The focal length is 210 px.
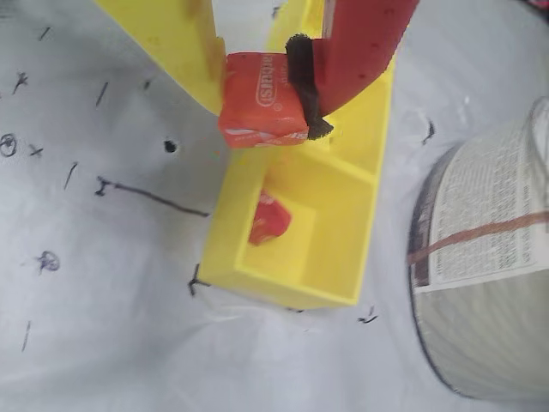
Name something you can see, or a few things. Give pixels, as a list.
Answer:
- candy (257, 107)
- box (344, 184)

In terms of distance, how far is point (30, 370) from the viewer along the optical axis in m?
0.104
